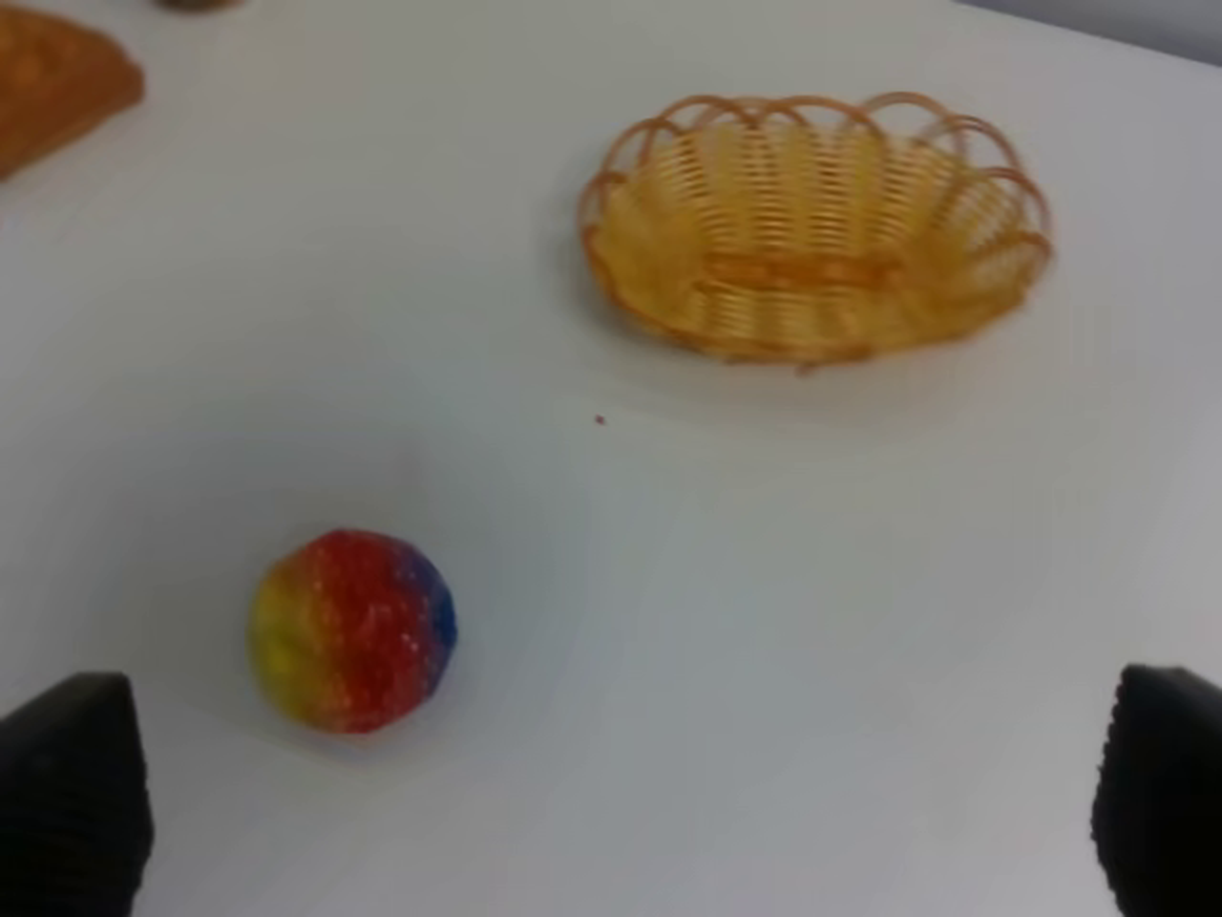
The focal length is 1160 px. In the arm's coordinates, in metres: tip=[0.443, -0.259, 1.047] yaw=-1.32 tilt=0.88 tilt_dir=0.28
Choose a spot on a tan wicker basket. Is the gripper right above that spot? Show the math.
Tan wicker basket: at (760, 234)
Going straight down, the gripper lands: below the image
Gap right in the image: about 0.058 m
Gap up in the image: about 0.263 m
Image right, in the arm's axes = (cos(yaw), sin(yaw)) = (cos(-1.32), sin(-1.32)) = (0.248, -0.969)
Image up, in the arm's axes = (-sin(yaw), cos(yaw)) = (0.969, 0.248)
Move = gap right * image right + gap up * image up = 0.058 * (0.248, -0.969) + 0.263 * (0.969, 0.248) = (0.269, 0.009) m
New position = tip + move = (0.443, -0.259) + (0.269, 0.009) = (0.712, -0.250) m
Length of the move = sqrt(0.269^2 + 0.009^2) = 0.269 m
Lined up (within 0.02 m)? 0.269 >= 0.02, so no
